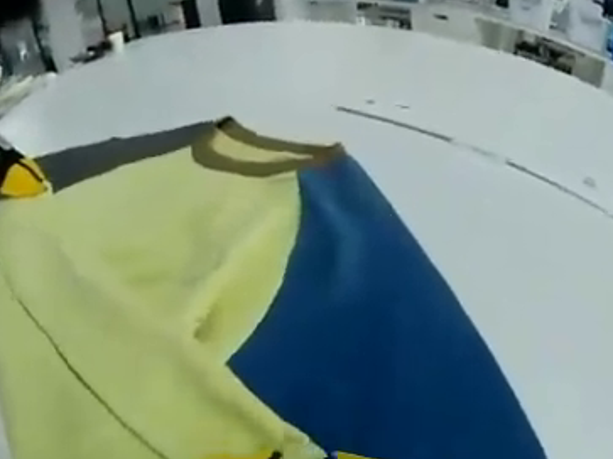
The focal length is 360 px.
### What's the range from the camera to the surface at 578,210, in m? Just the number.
0.215

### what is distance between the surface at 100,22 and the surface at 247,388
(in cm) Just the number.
678.4

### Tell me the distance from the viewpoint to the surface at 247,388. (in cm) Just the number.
13.0

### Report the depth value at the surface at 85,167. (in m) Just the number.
0.321

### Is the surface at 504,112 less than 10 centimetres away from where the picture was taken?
No

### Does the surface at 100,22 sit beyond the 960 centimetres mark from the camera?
No

